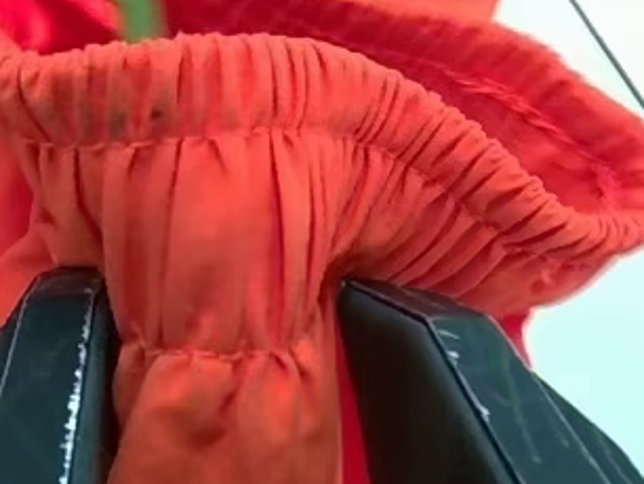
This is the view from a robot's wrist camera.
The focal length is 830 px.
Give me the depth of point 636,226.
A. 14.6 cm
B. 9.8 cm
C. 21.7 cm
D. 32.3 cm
B

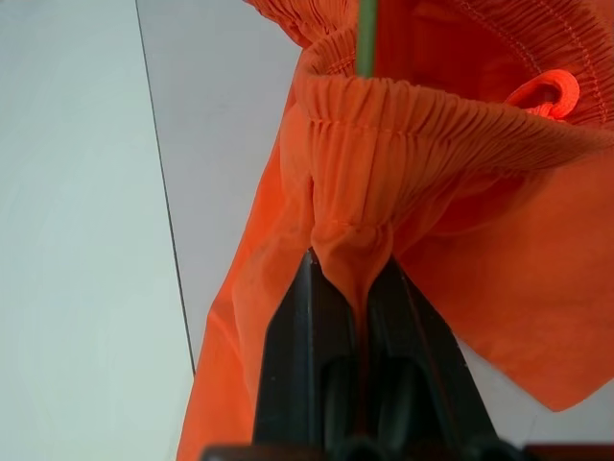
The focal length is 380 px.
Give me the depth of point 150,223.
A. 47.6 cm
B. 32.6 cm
B

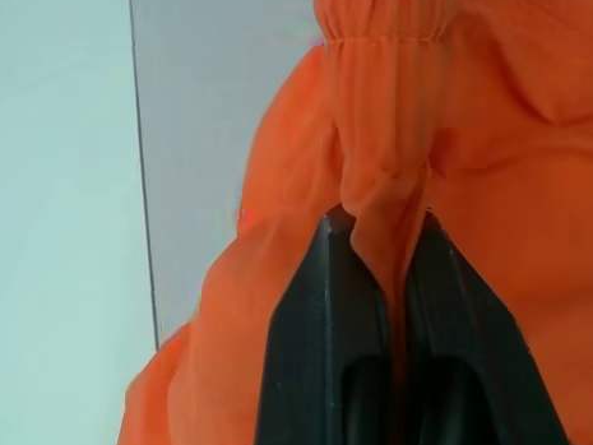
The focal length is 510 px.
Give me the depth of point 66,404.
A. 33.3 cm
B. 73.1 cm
A

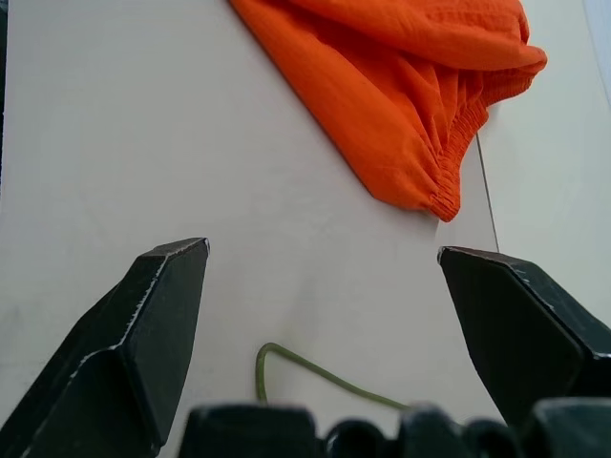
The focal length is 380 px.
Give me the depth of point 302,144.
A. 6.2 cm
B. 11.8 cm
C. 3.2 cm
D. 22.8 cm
D

